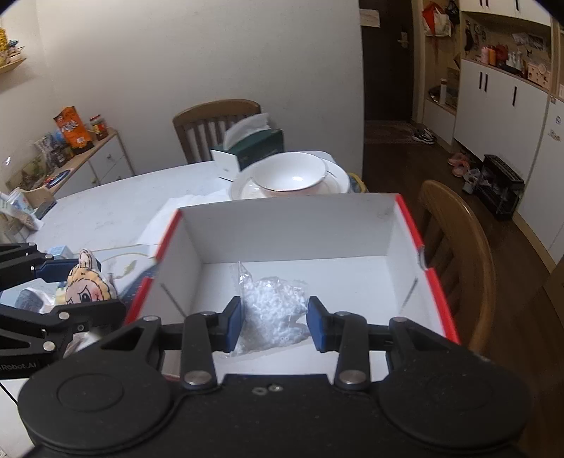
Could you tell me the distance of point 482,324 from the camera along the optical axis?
226mm

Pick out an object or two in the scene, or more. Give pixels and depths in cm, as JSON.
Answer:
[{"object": "plush", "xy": [86, 282], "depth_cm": 14.6}, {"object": "green tissue box", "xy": [254, 148], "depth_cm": 52.2}, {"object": "plate", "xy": [293, 176], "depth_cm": 41.9}]

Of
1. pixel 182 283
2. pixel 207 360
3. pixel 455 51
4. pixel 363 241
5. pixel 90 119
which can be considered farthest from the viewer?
pixel 455 51

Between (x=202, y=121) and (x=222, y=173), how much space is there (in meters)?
0.77

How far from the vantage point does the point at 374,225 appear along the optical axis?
0.32 m

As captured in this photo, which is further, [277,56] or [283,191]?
[277,56]

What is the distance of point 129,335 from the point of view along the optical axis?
0.245 feet

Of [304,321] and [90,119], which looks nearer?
[304,321]

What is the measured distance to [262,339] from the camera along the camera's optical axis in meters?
0.14

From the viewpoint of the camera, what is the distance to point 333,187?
0.43m

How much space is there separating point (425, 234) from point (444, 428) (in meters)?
0.56

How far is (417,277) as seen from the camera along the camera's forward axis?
0.741 ft

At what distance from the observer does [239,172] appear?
52.1 centimetres

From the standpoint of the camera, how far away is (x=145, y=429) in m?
0.04

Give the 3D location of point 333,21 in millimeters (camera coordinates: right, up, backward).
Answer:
(251, 961, -830)

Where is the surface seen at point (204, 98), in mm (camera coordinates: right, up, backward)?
(-342, 675, -1086)

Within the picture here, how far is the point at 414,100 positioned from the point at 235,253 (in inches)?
120.03

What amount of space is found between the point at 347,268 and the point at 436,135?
8.860 feet
